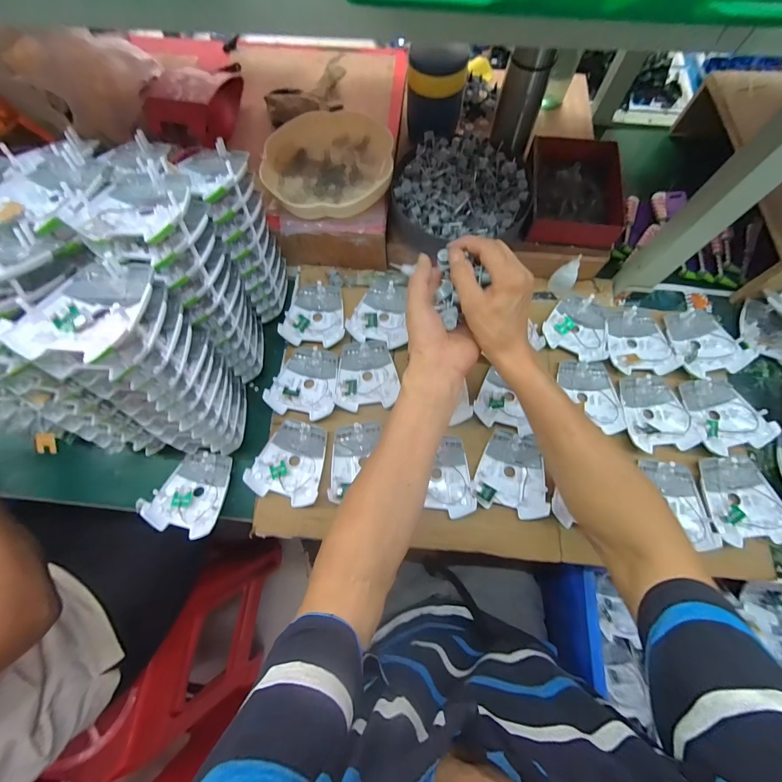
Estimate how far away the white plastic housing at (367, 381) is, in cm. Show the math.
Edge pixels: (356, 341), (356, 412)
True size ≈ 10.8 cm
Apparent size = 412 − 341 = 71 px
Focal length ≈ 340 px
Distance = focal length × true size ÷ apparent size = 340 × 10.8 ÷ 71 = 51.7 cm
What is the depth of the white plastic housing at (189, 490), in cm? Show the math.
Edge pixels: (137, 502), (224, 502)
True size ≈ 12.1 cm
Apparent size = 224 − 137 = 87 px
Distance = focal length × true size ÷ apparent size = 340 × 12.1 ÷ 87 = 47.3 cm
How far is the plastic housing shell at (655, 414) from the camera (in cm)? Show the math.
Edge pixels: (626, 427), (697, 427)
True size ≈ 10.3 cm
Apparent size = 697 − 626 = 71 px
Distance = focal length × true size ÷ apparent size = 340 × 10.3 ÷ 71 = 49.3 cm
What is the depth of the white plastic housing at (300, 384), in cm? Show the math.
Edge pixels: (264, 391), (335, 391)
True size ≈ 10.7 cm
Apparent size = 335 − 264 = 71 px
Distance = focal length × true size ÷ apparent size = 340 × 10.7 ÷ 71 = 51.2 cm
